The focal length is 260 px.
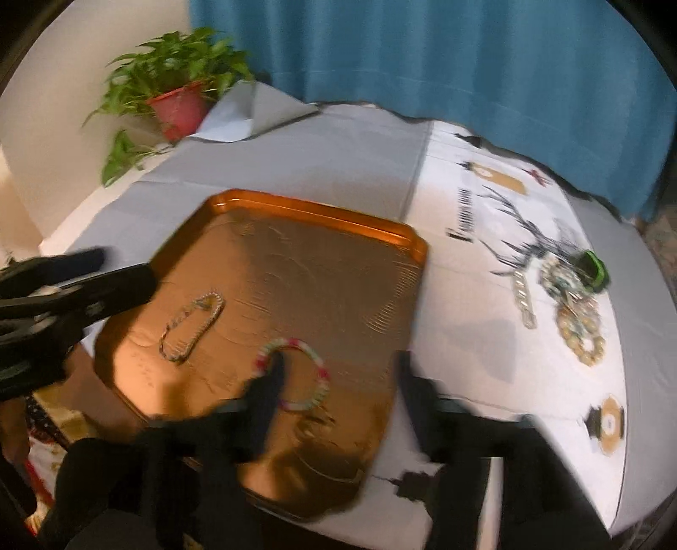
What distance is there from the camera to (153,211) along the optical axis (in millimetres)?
294

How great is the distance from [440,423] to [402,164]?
368 mm

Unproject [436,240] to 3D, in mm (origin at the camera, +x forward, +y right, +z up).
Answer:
(250, 99, 46)

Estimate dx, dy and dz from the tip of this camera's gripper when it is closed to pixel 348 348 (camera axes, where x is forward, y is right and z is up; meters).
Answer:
(0.050, 0.005, -0.007)

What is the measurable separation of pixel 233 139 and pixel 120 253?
0.319m

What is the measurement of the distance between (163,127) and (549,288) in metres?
0.750

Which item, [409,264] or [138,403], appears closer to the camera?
[138,403]

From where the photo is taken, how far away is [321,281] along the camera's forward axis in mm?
217

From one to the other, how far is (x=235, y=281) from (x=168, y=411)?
0.407ft

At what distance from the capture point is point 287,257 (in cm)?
23.4

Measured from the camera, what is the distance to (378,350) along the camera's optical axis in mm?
179

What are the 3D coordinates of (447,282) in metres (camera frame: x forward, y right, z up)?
(0.216, 0.095, 0.003)

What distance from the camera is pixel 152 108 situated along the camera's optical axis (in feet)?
1.211

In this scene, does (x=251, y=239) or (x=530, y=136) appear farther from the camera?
(x=530, y=136)

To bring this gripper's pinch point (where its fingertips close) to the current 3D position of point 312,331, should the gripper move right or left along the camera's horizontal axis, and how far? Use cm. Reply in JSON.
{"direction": "left", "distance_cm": 2.1}

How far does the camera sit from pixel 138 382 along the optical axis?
0.154 metres

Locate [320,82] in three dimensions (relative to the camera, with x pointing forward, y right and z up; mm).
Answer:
(463, -43, 468)

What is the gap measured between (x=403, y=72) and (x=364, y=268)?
47.5 cm

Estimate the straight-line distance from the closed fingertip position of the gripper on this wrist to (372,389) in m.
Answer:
0.049

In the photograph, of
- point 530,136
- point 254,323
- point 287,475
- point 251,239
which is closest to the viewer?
point 287,475

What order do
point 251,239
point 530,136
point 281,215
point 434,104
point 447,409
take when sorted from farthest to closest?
point 434,104
point 530,136
point 281,215
point 251,239
point 447,409

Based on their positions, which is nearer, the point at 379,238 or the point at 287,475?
the point at 287,475

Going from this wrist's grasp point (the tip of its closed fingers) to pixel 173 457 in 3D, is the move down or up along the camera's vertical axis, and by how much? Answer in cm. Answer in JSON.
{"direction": "down", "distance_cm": 1.7}

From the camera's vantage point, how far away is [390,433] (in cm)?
14.3

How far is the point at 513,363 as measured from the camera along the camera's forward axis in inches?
6.58

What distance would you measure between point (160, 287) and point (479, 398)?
0.953 ft

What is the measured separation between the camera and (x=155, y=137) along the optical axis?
492 mm
